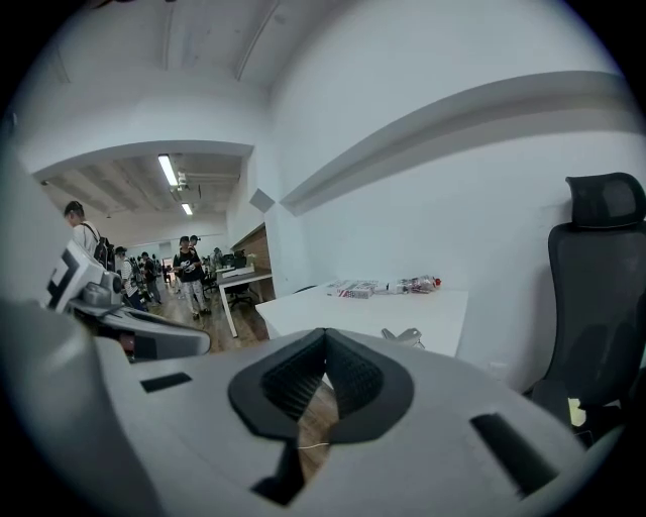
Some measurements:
### From the camera, how far is the spot at pixel (300, 311)? [centimetres] Just the number.
62.8

### camera to the spot at pixel (333, 219) distance pls
[centimetres] Just the number.
106.7

### Q: distance between the spot at pixel (426, 234) and the spot at pixel (268, 202)? [centimetres] Just the number.
139.2

